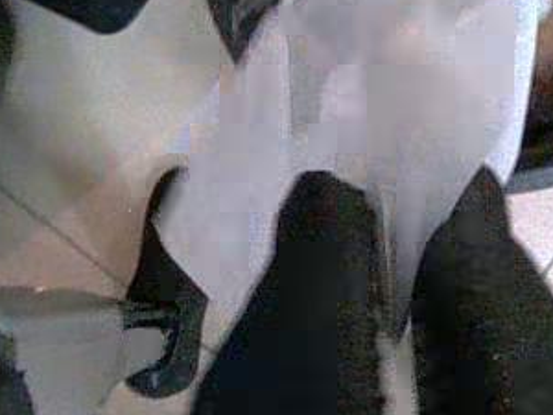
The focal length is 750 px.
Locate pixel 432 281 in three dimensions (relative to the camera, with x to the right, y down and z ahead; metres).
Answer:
(0.015, 0.007, 0.072)

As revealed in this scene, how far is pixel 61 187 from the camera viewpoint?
25.33 inches

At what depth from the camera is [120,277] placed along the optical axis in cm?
63.6

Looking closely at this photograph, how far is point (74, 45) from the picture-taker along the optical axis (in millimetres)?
627

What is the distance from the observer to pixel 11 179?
0.657 meters

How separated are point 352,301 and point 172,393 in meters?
0.569

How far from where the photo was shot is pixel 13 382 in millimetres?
313

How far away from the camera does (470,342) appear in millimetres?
65

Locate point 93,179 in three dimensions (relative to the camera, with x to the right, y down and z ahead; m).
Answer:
(-0.153, -0.024, 0.634)

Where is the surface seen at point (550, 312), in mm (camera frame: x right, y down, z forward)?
(26, 10, 68)

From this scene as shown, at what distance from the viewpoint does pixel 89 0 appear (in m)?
0.539

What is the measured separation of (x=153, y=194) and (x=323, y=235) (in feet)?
1.789

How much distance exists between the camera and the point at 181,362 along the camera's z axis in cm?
60.2

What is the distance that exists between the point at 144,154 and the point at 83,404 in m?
0.253

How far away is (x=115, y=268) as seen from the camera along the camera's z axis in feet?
2.088
